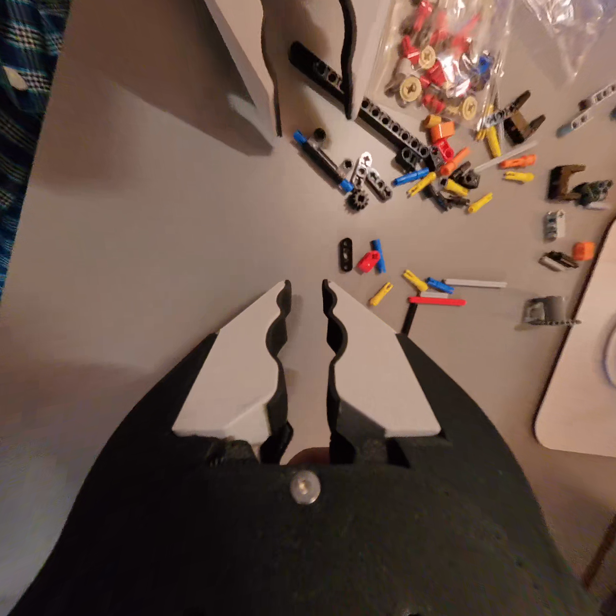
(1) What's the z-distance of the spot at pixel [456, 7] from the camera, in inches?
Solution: ~6.3 inches
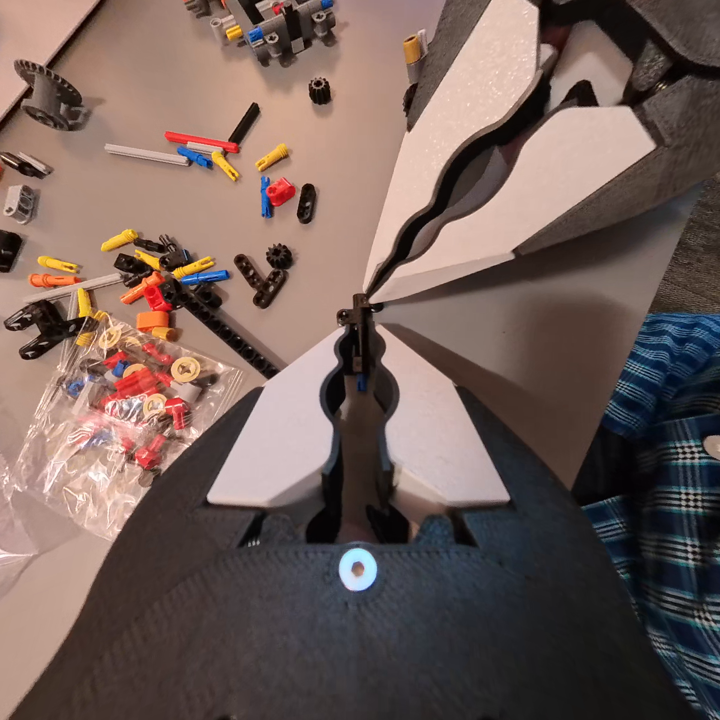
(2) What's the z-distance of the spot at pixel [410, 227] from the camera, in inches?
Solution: ~4.8 inches
